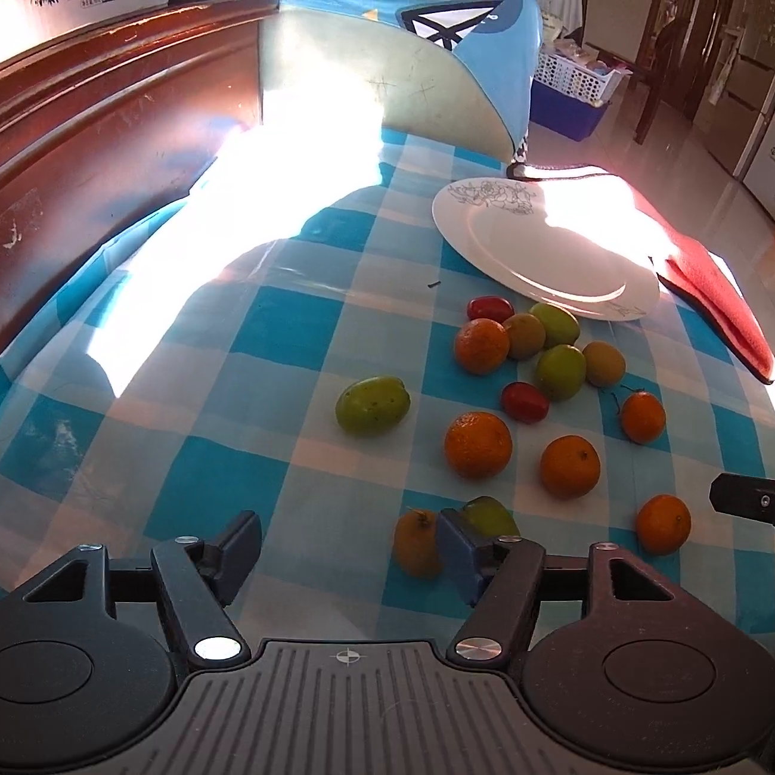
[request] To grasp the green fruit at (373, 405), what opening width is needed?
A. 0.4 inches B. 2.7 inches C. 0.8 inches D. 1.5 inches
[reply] D.
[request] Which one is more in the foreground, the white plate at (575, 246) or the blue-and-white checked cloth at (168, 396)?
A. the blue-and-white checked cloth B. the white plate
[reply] A.
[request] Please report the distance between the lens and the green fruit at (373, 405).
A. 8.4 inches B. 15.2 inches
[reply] A.
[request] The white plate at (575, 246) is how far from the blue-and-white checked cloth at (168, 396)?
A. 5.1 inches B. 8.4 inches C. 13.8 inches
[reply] C.
